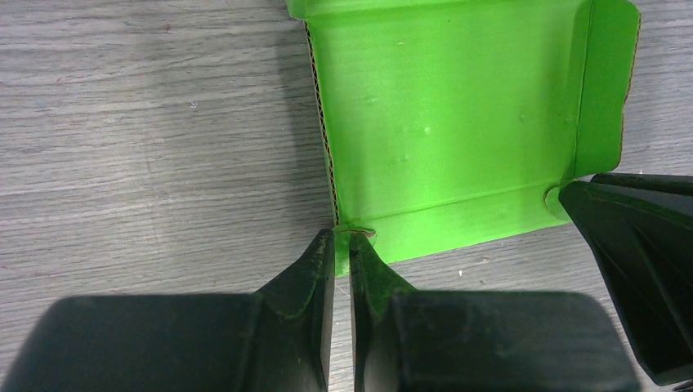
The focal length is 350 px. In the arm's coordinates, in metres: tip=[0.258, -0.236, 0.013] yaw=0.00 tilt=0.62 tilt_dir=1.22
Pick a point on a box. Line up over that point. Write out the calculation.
Box: at (472, 87)
Going straight down, the gripper lands at: (339, 239)
Offset right in the picture ≈ 0.053 m
Offset up in the picture ≈ 0.062 m
Picture right, in the arm's axes = (cos(yaw), sin(yaw)) = (cos(0.00), sin(0.00)) = (1.000, 0.000)
Picture up, in the arm's axes = (-sin(yaw), cos(yaw)) = (0.000, 1.000)
Move = offset right × picture right + offset up × picture up = 0.053 × (1.000, 0.000) + 0.062 × (0.000, 1.000) = (0.053, 0.062) m
Goal = tip + move = (0.258, -0.236) + (0.053, 0.062) = (0.311, -0.174) m
Length of the move = √(0.053² + 0.062²) = 0.082 m
Lined up before the move (within 0.02 m)? 0.082 ≥ 0.02, so no
